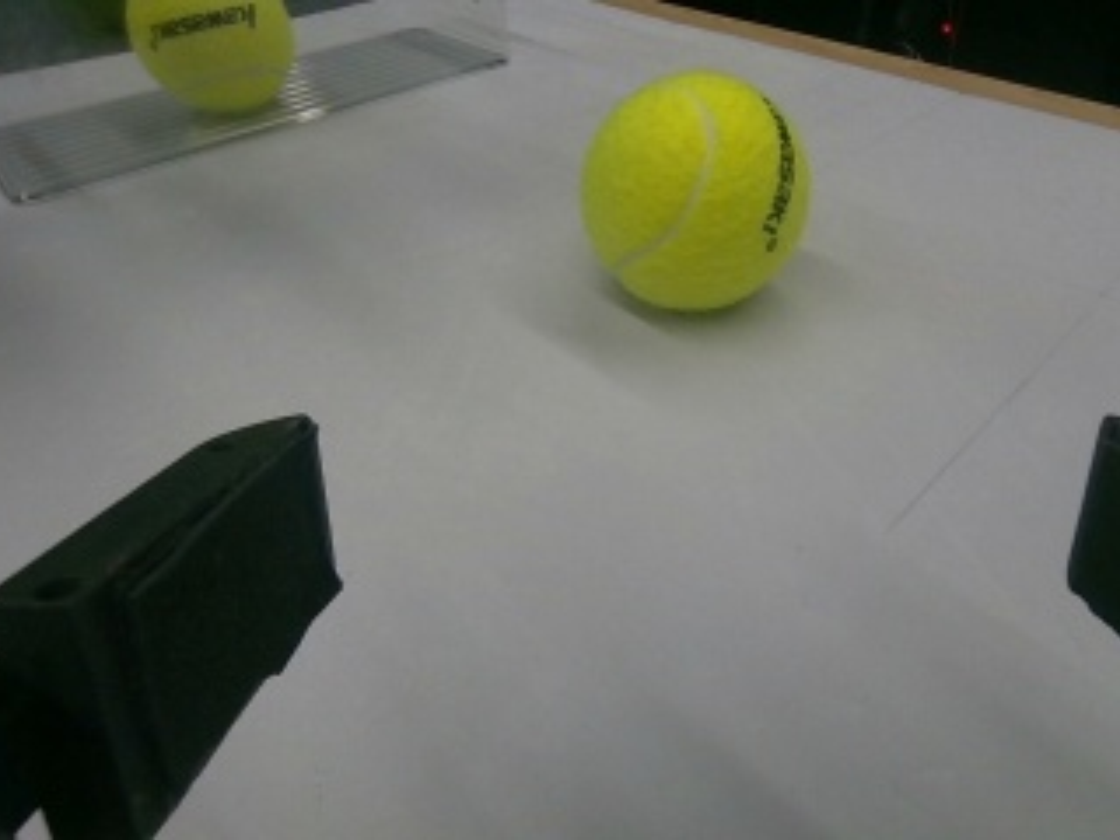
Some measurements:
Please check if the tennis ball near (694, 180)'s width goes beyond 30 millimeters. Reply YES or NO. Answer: YES
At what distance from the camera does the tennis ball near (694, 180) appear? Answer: 0.191 meters or so.
